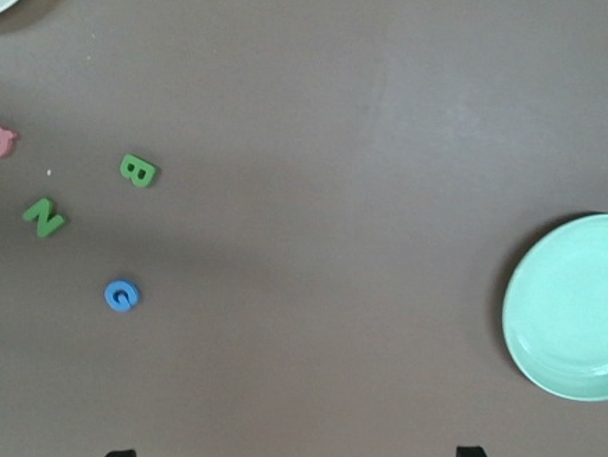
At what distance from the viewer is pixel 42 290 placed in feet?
1.858

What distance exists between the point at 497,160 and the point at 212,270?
0.306 m

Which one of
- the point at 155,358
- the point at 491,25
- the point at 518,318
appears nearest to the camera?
the point at 491,25

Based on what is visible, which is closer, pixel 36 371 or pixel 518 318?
pixel 518 318

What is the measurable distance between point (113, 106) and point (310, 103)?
19.0 centimetres

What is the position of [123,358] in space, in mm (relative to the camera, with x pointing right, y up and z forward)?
(-192, -139, 575)

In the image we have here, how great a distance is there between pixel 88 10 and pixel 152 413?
0.409 metres

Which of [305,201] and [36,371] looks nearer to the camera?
[305,201]

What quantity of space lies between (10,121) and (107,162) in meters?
0.099

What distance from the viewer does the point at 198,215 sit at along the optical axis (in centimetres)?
54.7

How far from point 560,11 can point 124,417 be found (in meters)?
0.603

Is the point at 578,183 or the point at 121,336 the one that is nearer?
the point at 578,183

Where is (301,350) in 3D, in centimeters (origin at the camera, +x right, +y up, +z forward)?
(-0.3, -12.9, 56.5)

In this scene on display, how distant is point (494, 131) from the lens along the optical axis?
521 millimetres

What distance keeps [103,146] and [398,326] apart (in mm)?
346

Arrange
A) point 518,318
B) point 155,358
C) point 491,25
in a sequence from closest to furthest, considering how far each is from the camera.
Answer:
point 491,25 < point 518,318 < point 155,358

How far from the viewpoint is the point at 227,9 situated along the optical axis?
0.514 m

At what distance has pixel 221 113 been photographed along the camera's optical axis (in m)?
0.530

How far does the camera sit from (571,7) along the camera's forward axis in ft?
1.640

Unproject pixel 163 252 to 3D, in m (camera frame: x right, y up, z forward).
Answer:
(-0.142, -0.025, 0.554)

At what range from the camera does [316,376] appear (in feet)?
1.867

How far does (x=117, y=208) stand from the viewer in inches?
21.62

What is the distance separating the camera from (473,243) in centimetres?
53.9
